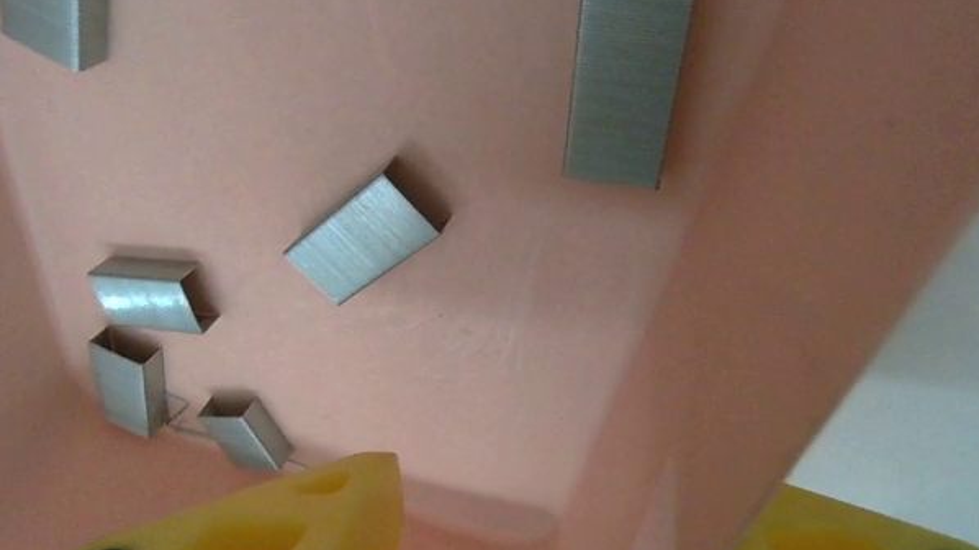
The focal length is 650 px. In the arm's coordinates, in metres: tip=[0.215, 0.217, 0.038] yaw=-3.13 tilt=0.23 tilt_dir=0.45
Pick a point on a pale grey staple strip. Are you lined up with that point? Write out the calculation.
Pale grey staple strip: at (634, 23)
Spot straight below the gripper: (556, 379)
Gap right in the picture ~ 0.009 m
Gap up in the picture ~ 0.061 m
Picture right, in the arm's axes = (cos(yaw), sin(yaw)) = (cos(-3.13), sin(-3.13)) = (-1.000, -0.012)
Picture up, in the arm's axes = (-sin(yaw), cos(yaw)) = (0.012, -1.000)
Move = gap right * picture right + gap up * picture up = 0.009 * (-1.000, -0.012) + 0.061 * (0.012, -1.000) = (-0.008, -0.061) m
Target = tip + move = (0.215, 0.217) + (-0.008, -0.061) = (0.207, 0.156) m
Length of the move = sqrt((-0.008)**2 + (-0.061)**2) = 0.062 m
Lined up (within 0.02 m)? 0.062 >= 0.02, so no
